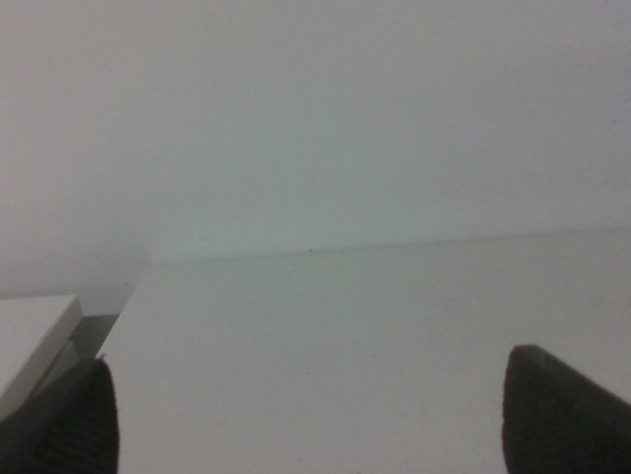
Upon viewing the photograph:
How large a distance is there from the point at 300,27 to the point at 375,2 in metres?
0.070

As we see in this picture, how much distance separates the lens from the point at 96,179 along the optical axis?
2.061 feet

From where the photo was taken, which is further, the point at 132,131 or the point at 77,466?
the point at 132,131

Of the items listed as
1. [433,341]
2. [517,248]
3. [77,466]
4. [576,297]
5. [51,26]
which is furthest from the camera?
[517,248]

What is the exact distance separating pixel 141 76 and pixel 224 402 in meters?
0.318

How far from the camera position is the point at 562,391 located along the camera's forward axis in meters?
0.097

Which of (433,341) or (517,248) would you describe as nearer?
(433,341)

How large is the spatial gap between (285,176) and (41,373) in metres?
0.282

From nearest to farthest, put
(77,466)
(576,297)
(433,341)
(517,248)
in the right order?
(77,466), (433,341), (576,297), (517,248)

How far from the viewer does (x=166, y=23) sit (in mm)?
568

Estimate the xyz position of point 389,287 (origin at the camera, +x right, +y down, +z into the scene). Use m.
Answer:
(0.067, 0.045, 0.572)

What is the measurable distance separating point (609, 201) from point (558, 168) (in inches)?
2.51

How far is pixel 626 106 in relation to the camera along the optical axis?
1.957 ft

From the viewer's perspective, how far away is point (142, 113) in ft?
1.972

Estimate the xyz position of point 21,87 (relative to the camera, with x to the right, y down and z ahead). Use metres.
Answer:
(-0.276, -0.140, 0.592)

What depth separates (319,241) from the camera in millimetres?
653

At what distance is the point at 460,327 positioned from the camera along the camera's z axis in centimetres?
50.1

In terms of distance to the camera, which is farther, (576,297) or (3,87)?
(3,87)

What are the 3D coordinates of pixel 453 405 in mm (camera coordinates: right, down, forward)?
(89, 110, 416)

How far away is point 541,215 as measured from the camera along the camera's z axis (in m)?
0.641

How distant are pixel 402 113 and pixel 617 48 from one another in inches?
7.65

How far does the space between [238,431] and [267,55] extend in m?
0.335

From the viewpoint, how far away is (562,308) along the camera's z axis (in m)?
0.511
